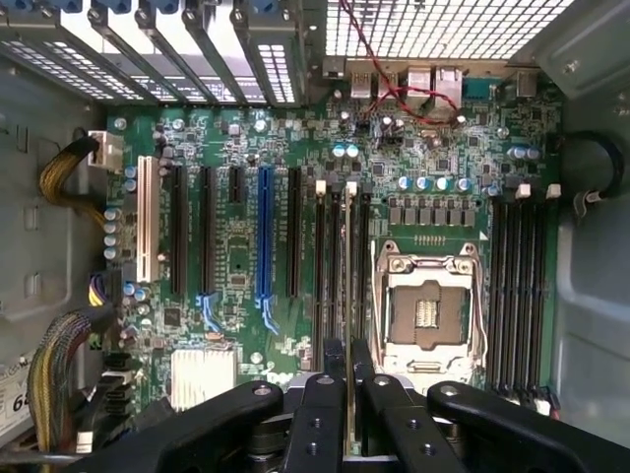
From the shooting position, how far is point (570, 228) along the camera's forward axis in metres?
0.27

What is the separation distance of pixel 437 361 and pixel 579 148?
0.17 metres

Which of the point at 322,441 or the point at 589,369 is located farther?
the point at 589,369

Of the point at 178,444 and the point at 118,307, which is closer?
the point at 178,444

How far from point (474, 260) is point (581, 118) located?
114 mm

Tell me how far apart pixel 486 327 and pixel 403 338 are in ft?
0.20

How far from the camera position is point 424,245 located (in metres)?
0.28

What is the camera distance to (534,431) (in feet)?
0.27

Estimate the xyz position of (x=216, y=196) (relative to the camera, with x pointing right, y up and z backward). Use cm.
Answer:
(-6.9, 3.1, -27.4)

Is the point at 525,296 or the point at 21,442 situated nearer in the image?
the point at 21,442

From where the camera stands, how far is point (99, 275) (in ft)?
0.84

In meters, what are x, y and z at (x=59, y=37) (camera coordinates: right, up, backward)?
(-0.116, 0.092, -0.174)

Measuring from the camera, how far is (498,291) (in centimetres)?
27.1

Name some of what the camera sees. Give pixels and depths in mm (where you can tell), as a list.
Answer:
- motherboard [237, 267]: 278 mm
- CPU socket [429, 309]: 275 mm
- ram [347, 256]

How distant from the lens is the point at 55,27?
6.52 inches

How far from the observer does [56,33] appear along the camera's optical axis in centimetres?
17.0

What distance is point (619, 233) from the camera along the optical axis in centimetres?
22.2

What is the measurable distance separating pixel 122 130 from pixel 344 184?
0.534 feet
